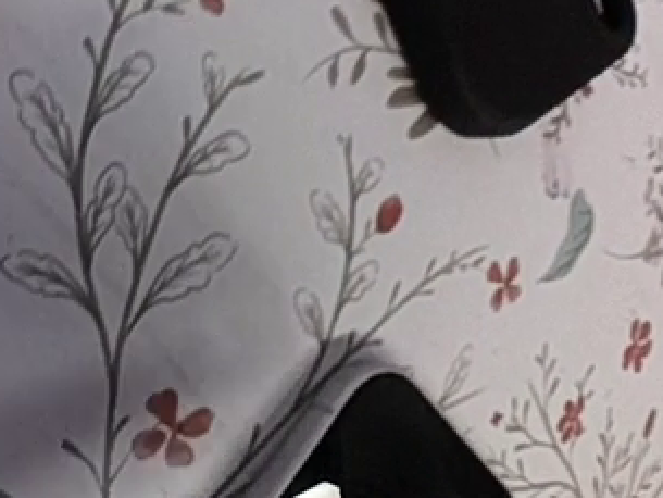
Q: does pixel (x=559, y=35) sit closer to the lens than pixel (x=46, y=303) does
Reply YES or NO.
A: NO
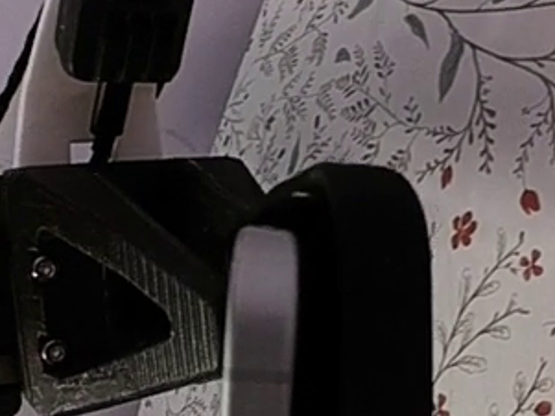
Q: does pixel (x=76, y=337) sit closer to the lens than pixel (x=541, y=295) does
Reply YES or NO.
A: YES
